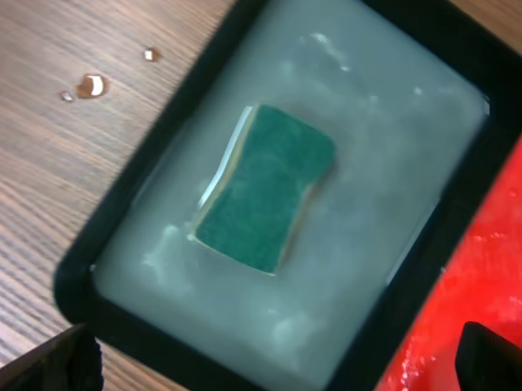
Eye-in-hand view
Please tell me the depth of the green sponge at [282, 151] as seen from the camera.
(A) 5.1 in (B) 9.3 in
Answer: (B)
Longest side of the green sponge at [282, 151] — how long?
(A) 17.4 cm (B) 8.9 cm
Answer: (B)
